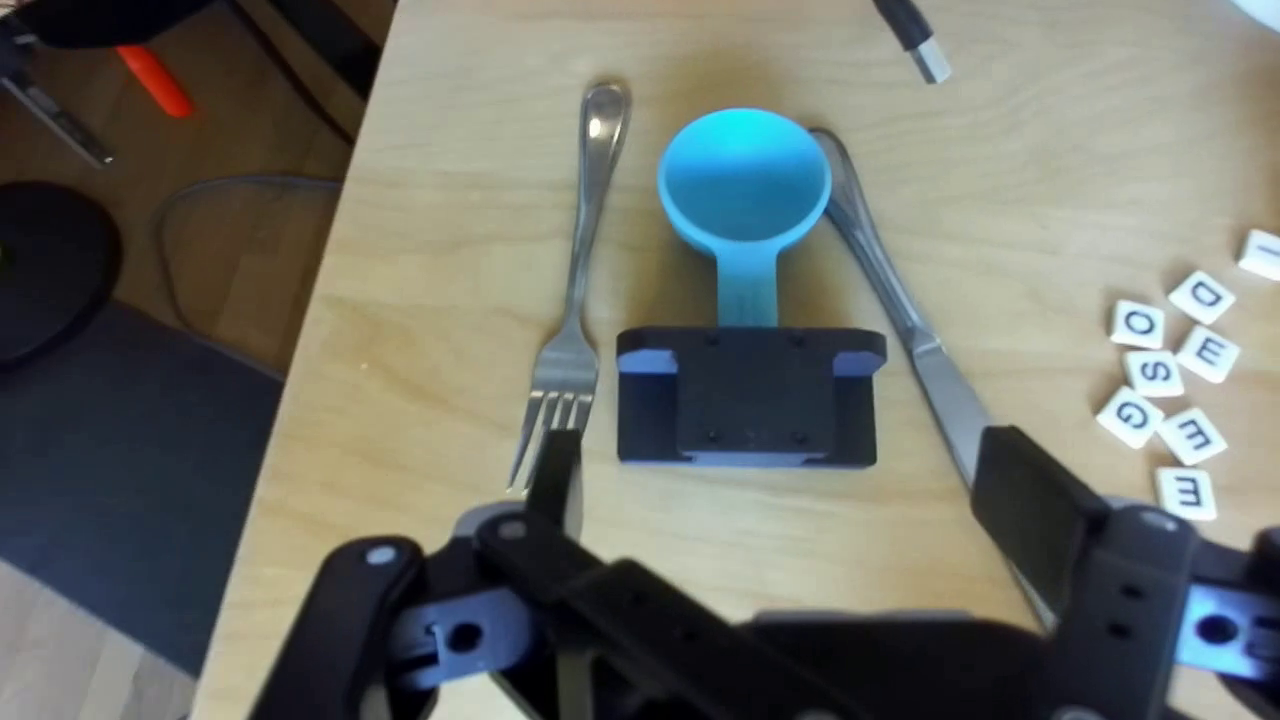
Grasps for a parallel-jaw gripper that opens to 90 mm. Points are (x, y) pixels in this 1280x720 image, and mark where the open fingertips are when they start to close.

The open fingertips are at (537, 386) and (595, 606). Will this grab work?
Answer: No

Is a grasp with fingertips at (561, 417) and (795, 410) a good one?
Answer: No

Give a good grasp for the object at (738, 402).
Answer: [[732, 310], [762, 535]]

